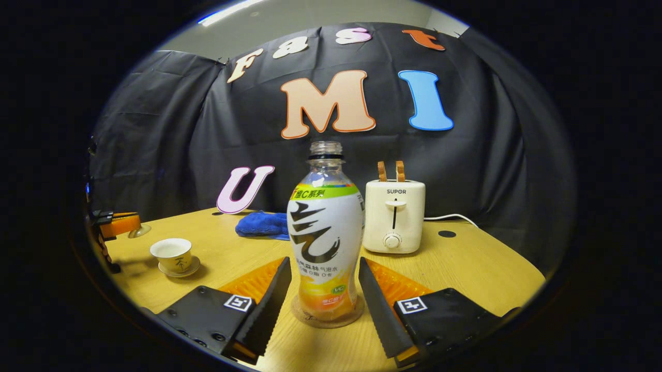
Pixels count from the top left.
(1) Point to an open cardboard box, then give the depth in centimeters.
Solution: no open cardboard box visible
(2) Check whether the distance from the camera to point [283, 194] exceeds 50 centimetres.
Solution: yes
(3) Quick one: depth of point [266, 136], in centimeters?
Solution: 69.7
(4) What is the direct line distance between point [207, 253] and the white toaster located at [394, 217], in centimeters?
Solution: 42.1
